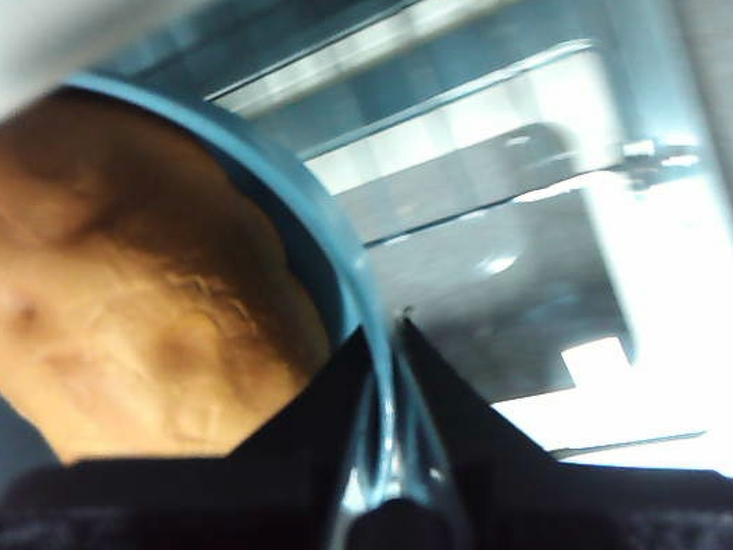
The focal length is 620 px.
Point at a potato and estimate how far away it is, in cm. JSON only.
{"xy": [115, 286], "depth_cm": 10.6}
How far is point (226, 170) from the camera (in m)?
0.116
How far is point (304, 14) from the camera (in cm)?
21.9
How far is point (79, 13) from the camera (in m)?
0.164
